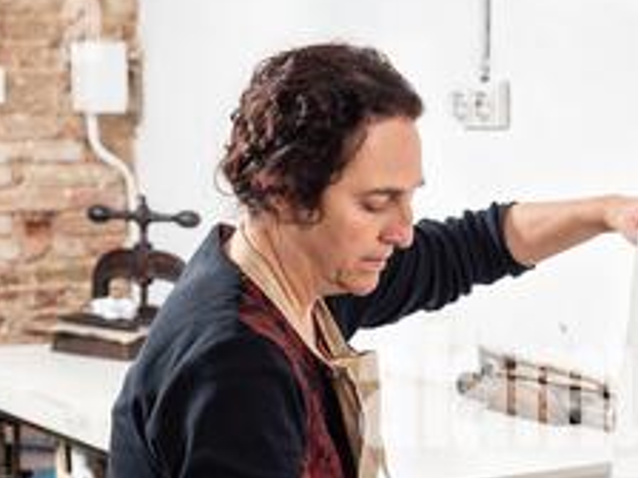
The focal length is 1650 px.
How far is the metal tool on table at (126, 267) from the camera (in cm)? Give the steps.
Opposite edges: (142, 195), (95, 357)
Actual size ~ 32.8 cm
Size in the image = sqrt((142 - 95)**2 + (357 - 195)**2) = 169 px
Depth = focal length * actual size / size in the image = 1650 * 32.8 / 169 = 320.2 cm
